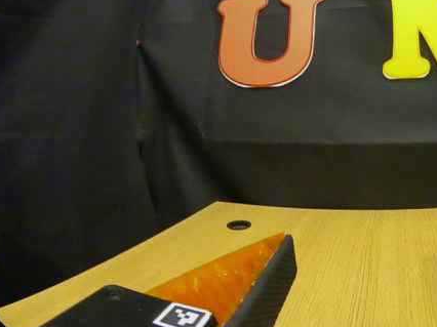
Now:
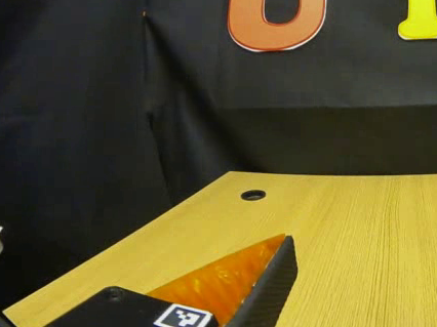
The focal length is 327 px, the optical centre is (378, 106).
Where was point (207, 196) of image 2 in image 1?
[194, 223]
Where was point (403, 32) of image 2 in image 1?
[388, 71]
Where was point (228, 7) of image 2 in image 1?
[219, 41]
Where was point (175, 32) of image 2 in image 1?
[168, 62]
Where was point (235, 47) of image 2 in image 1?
[225, 82]
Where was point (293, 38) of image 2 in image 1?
[282, 75]
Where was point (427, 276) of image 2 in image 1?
[403, 306]
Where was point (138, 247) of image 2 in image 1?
[129, 264]
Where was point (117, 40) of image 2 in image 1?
[111, 67]
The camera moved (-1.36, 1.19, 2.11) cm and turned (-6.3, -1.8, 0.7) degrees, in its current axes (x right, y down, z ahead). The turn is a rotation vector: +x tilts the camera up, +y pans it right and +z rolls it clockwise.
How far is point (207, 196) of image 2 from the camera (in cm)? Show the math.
Same point in image 1: (194, 223)
Lens distortion: too large to triangulate
Estimated depth ≈ 55.9 cm
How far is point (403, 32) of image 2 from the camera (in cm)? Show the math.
Same point in image 1: (388, 71)
Lens distortion: too large to triangulate
Estimated depth ≈ 69.7 cm
